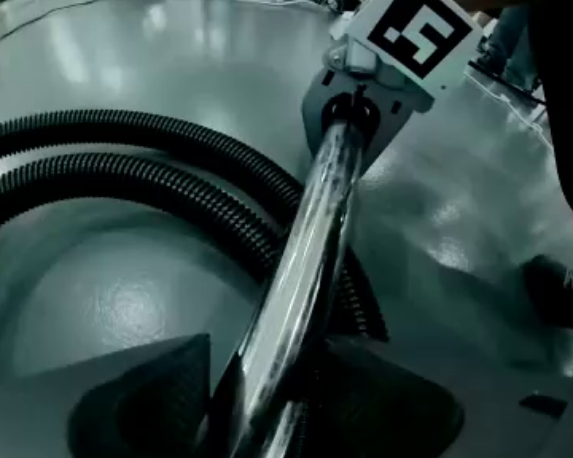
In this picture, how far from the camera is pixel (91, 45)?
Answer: 374 millimeters
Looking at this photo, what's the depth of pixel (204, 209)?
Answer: 195 millimeters
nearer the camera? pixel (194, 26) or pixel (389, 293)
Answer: pixel (389, 293)
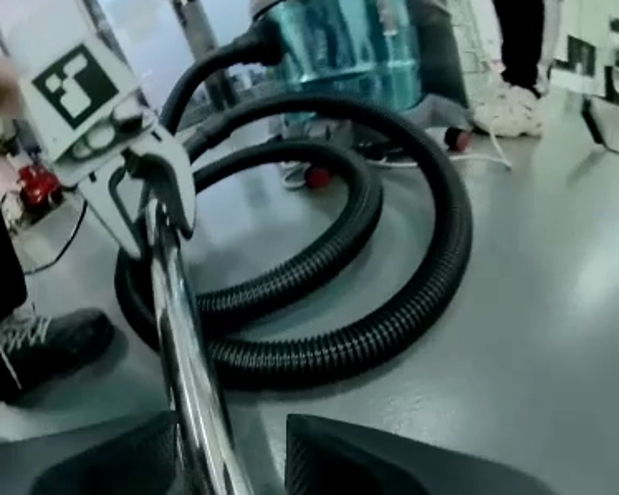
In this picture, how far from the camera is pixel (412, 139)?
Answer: 350 millimeters
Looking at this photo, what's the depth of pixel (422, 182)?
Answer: 471 millimeters
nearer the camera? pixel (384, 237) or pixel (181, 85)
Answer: pixel (384, 237)
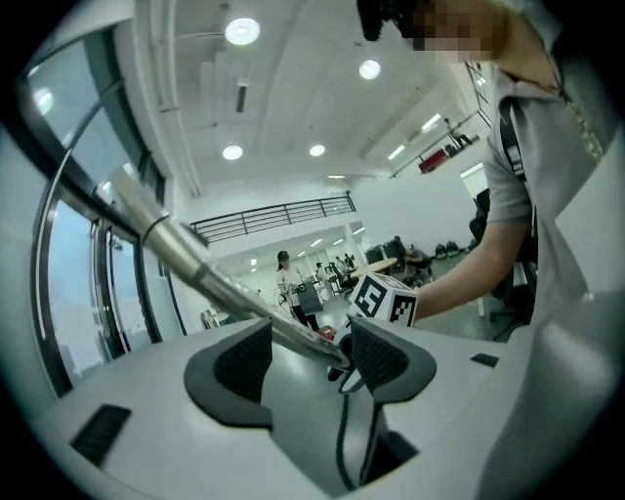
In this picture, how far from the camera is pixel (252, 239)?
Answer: 4953 millimeters
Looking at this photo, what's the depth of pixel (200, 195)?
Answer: 4857 millimeters
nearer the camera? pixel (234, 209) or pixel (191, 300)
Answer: pixel (191, 300)
